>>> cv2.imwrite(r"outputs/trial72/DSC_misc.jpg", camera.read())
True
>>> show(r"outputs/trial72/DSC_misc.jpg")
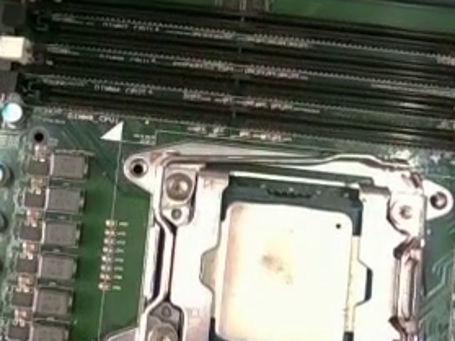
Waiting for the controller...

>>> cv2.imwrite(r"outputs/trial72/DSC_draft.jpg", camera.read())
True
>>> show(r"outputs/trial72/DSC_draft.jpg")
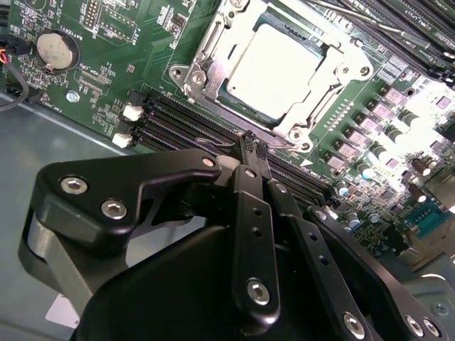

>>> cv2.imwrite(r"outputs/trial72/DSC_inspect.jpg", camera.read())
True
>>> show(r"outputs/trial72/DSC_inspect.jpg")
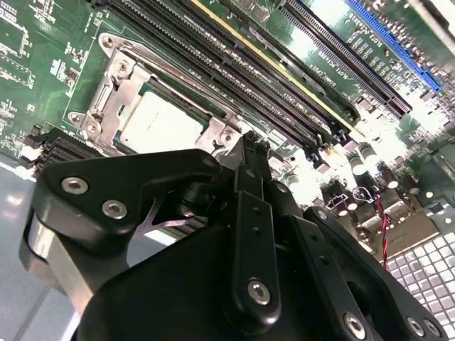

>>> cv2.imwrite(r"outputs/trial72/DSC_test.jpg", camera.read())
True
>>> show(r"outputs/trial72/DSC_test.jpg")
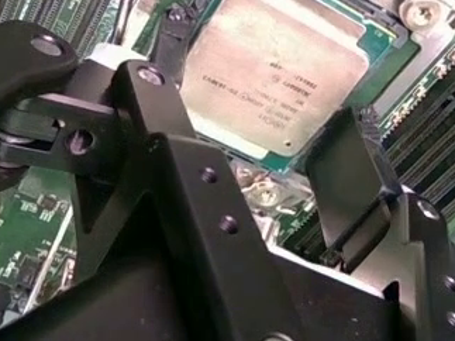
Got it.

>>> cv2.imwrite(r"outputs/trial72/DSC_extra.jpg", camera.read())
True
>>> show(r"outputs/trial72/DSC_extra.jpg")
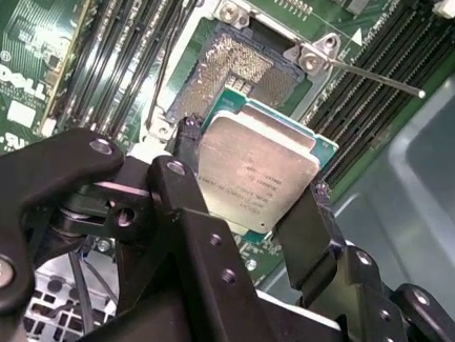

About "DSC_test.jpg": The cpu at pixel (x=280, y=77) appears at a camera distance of 0.143 metres.
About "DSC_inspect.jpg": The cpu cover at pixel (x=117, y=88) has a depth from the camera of 0.155 metres.
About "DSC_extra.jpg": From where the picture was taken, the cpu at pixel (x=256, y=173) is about 0.149 metres away.
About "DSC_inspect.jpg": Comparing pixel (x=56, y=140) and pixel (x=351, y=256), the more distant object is pixel (x=56, y=140).
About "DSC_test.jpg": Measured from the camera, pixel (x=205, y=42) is 0.138 metres away.
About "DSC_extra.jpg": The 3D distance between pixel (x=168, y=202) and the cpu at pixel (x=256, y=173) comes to 0.059 metres.
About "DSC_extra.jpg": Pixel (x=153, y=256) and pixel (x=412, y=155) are 0.177 metres apart.
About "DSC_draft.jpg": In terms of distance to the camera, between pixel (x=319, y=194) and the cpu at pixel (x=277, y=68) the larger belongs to pixel (x=319, y=194).
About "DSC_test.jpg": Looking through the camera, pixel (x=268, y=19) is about 0.134 metres away.
